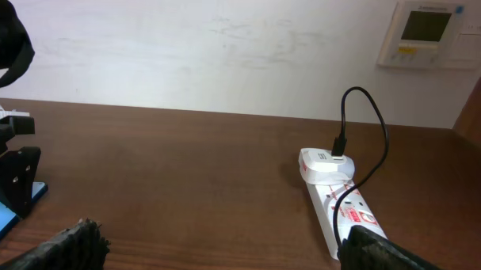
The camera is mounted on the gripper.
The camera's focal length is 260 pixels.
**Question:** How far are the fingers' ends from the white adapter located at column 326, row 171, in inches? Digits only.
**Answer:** 11.3

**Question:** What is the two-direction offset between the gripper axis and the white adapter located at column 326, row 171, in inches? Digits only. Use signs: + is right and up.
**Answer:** 5.4, -4.3

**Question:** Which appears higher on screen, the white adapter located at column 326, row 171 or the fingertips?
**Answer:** the white adapter located at column 326, row 171

